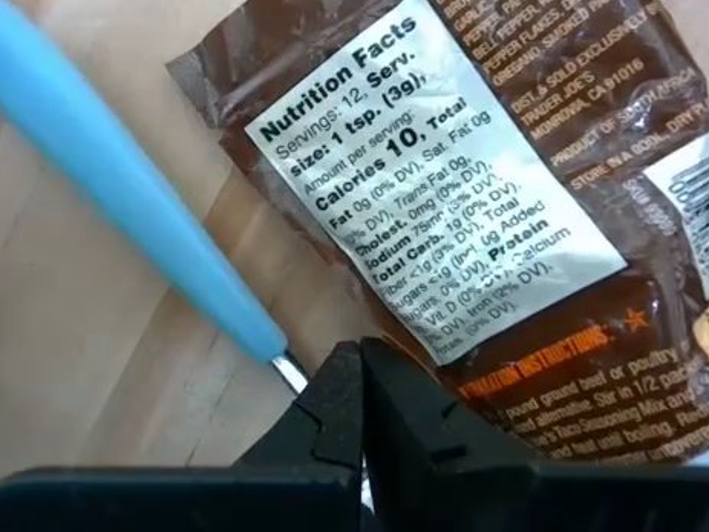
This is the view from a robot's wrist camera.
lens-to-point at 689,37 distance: 9.2 centimeters
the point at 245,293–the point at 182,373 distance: 2.7 centimeters
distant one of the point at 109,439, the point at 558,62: the point at 109,439
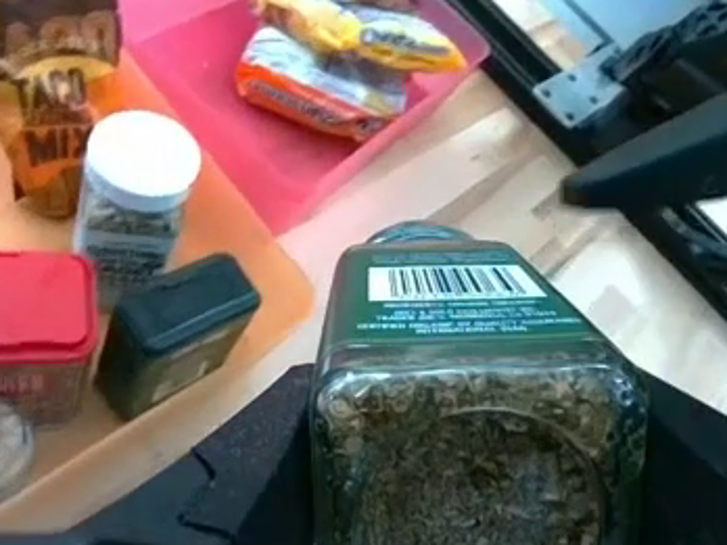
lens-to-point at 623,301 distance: 54.0 centimeters
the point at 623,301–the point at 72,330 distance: 42.6 centimeters
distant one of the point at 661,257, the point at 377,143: the point at 661,257
